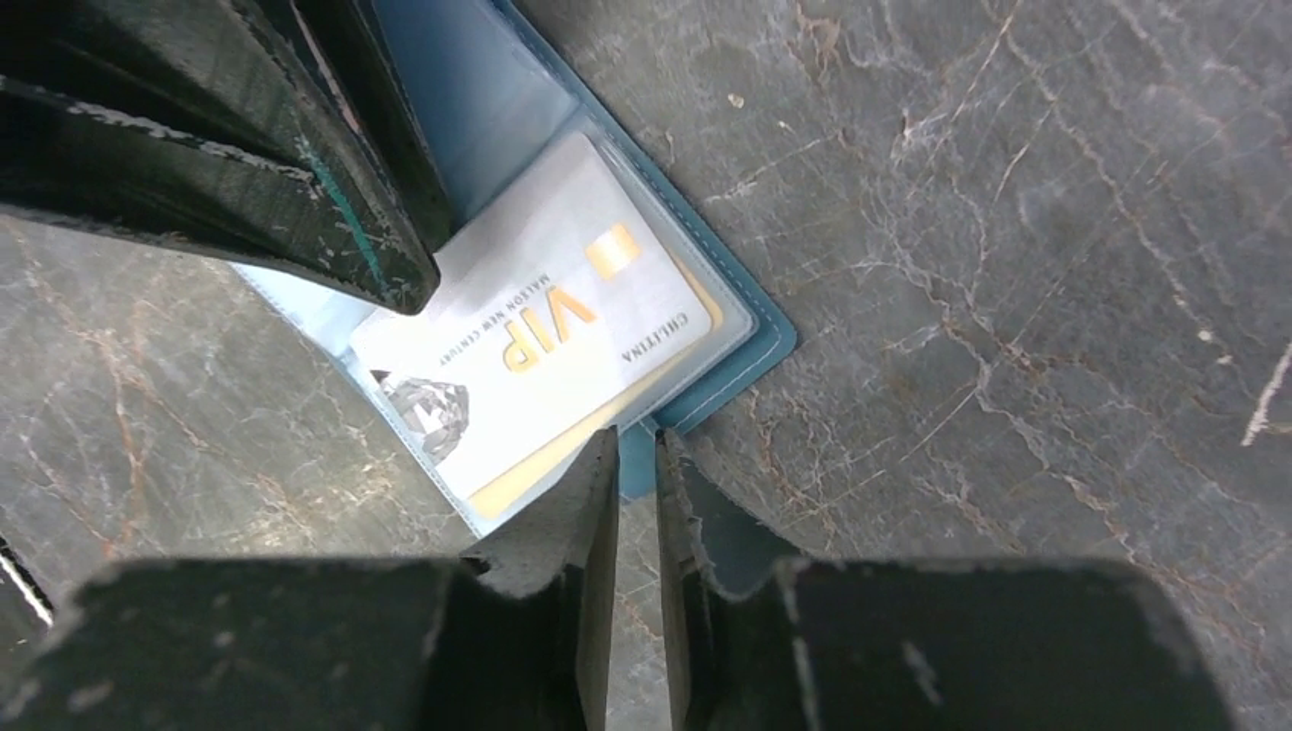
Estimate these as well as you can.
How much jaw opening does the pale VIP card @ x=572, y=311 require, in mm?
53
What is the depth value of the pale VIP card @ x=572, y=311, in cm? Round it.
15
